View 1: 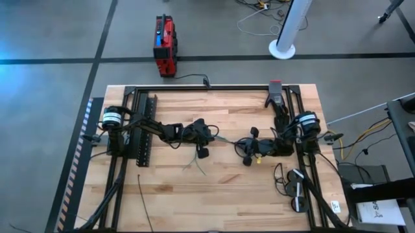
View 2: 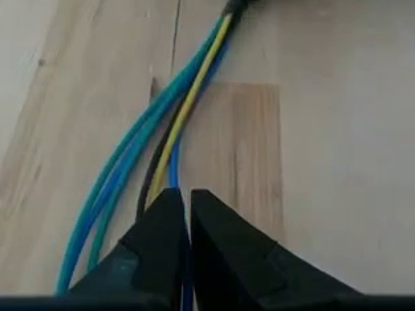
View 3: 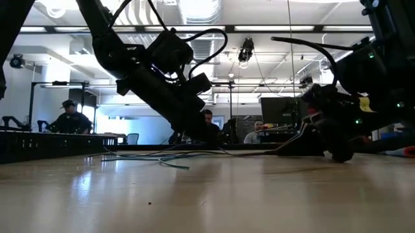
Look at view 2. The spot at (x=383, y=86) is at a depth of 0.169 meters.
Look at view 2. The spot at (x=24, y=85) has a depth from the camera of 0.163 meters.
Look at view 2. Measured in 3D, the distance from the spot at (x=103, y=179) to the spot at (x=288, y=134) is 0.067 meters.
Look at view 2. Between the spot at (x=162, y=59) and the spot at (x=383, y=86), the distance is 0.084 meters.
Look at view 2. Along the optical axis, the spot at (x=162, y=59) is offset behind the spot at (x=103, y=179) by 0.027 meters.
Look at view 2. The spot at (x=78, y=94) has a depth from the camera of 0.162 meters.
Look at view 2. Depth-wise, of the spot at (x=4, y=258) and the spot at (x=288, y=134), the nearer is the spot at (x=4, y=258).
